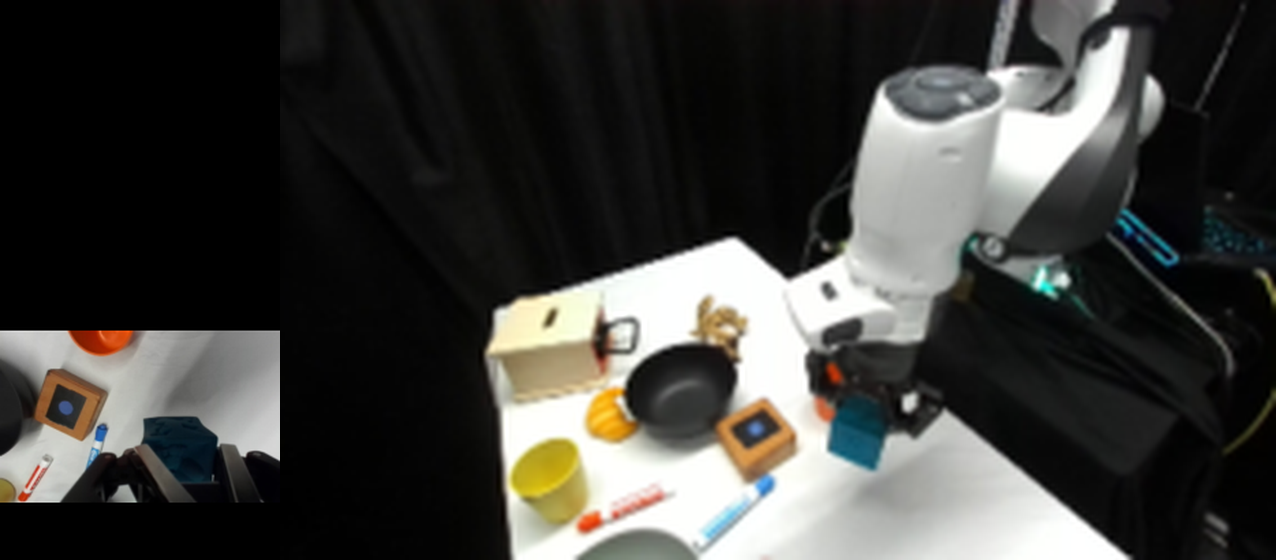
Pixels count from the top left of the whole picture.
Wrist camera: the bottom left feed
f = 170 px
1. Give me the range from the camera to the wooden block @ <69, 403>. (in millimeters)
~255 mm
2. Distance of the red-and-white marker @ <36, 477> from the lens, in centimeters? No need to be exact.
~32 cm
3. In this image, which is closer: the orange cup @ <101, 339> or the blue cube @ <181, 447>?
The blue cube
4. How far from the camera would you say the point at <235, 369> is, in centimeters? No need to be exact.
~26 cm
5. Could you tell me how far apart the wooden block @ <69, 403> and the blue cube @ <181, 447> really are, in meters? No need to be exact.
~0.20 m
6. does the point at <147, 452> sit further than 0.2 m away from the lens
No
